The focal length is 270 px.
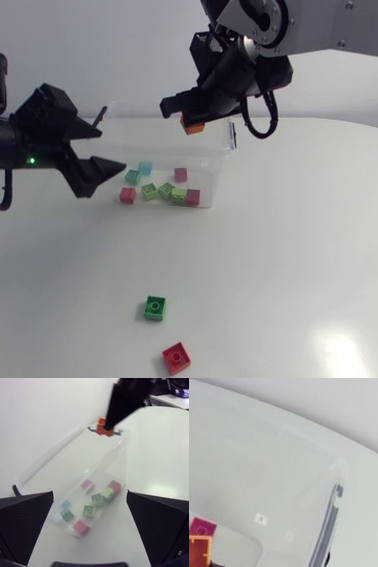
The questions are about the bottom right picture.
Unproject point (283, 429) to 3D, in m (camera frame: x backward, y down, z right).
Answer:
(-0.250, -0.039, 0.001)

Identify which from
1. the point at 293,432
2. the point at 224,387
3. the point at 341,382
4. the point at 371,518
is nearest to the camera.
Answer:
the point at 293,432

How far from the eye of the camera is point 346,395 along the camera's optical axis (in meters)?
0.529

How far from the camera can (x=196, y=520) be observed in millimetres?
331

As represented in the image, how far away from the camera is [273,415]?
0.546 metres

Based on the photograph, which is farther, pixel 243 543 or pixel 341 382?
pixel 341 382

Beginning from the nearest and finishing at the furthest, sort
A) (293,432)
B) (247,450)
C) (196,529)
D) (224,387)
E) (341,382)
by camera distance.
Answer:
(293,432) < (247,450) < (196,529) < (341,382) < (224,387)

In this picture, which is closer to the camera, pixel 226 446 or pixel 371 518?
pixel 226 446

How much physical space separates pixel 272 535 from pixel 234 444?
130 millimetres

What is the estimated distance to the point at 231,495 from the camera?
0.317m

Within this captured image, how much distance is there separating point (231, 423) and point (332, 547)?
246mm

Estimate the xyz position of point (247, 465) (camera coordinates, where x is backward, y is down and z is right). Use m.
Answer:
(-0.283, -0.007, -0.037)

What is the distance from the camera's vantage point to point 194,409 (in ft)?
0.852

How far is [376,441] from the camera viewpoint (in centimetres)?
58.5

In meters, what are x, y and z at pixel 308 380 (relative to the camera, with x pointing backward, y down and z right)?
(-0.524, -0.177, 0.060)

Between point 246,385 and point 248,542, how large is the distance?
0.343 meters

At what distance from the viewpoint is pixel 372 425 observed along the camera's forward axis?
0.560 m

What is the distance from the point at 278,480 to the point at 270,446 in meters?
0.040

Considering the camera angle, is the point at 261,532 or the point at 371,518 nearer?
the point at 261,532

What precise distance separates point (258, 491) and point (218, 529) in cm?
9.9

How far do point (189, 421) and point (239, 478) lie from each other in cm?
8.1

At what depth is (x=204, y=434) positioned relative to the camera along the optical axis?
275mm

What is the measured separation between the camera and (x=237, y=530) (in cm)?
36.0
